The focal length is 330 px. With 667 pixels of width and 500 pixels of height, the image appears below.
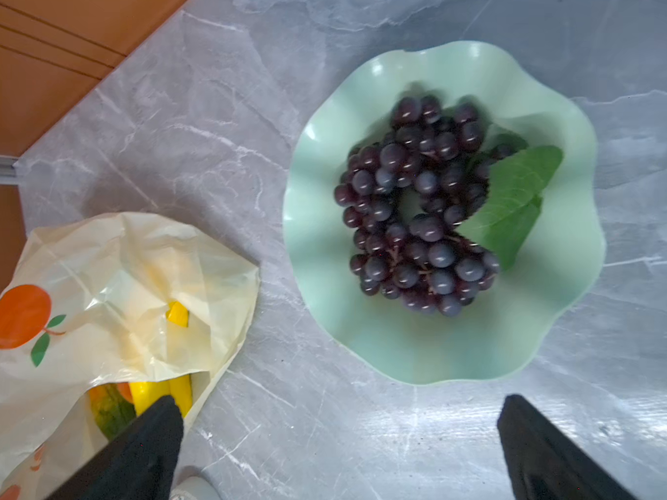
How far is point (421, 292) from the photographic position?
0.808 feet

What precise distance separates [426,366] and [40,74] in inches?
25.99

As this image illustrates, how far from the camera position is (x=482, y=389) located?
282 millimetres

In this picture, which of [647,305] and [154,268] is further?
[154,268]

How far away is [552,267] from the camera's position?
210mm

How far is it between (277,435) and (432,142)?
34.3 cm

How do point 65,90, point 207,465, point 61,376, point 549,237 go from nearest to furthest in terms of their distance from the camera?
point 549,237 → point 61,376 → point 207,465 → point 65,90

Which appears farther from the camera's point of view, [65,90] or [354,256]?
[65,90]

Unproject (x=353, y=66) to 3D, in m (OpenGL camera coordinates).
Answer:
(0.020, 0.167, -0.311)

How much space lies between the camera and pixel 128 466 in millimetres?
79

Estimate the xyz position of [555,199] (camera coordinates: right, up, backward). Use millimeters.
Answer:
(140, 30, -200)

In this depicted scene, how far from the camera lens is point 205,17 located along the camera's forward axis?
398 mm

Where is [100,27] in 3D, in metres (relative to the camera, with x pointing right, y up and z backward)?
(-0.320, 0.287, -0.450)

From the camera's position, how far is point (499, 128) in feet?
0.734

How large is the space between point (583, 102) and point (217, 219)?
1.253 ft

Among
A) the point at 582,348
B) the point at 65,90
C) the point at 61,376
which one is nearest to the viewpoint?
the point at 582,348

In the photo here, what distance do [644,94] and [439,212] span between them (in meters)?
0.157

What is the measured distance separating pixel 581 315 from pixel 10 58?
2.416 feet

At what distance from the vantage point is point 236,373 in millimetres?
419

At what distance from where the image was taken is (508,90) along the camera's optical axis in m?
0.205

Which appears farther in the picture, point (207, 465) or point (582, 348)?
point (207, 465)

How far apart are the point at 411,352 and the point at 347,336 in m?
0.052

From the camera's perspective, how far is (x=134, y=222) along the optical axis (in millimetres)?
394
